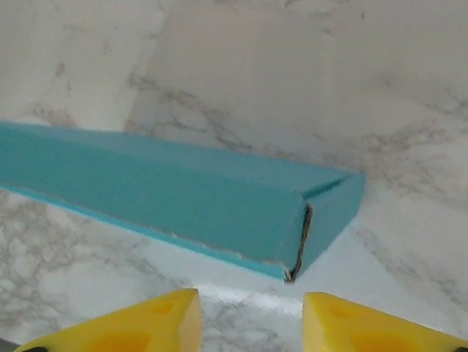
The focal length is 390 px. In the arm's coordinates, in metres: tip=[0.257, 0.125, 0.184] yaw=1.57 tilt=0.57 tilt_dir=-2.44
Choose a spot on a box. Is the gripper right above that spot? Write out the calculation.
Box: at (261, 214)
Going straight down, the gripper lands at: (350, 220)
Error right in the picture ≈ -0.012 m
Error up in the picture ≈ 0.018 m
Picture right, in the arm's axes = (cos(yaw), sin(yaw)) = (cos(1.57), sin(1.57)) = (0.001, 1.000)
Picture up, in the arm's axes = (-sin(yaw), cos(yaw)) = (-1.000, 0.001)
Move = error right × picture right + error up × picture up = -0.012 × (0.001, 1.000) + 0.018 × (-1.000, 0.001) = (-0.018, -0.012) m
Target = tip + move = (0.257, 0.125) + (-0.018, -0.012) = (0.239, 0.113) m
Length of the move = √((-0.018)² + (-0.012)²) = 0.022 m
Lined up (within 0.02 m)? 0.022 ≥ 0.02, so no
